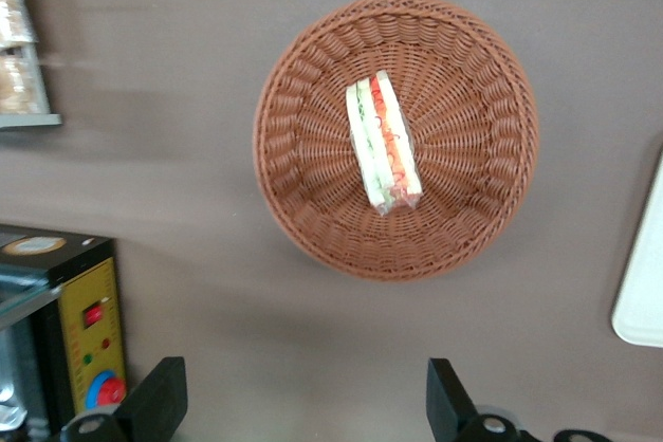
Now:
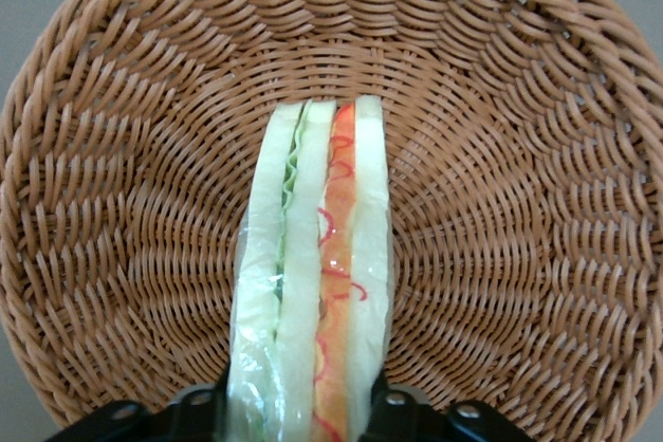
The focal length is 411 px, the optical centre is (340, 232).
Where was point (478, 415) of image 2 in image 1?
on the gripper
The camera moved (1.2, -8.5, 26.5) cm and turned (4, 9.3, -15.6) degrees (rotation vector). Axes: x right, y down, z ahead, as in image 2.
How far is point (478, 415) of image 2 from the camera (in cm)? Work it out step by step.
Match in image 1: it moves with the camera, so can't triangulate
Estimated depth ≈ 10.5 cm
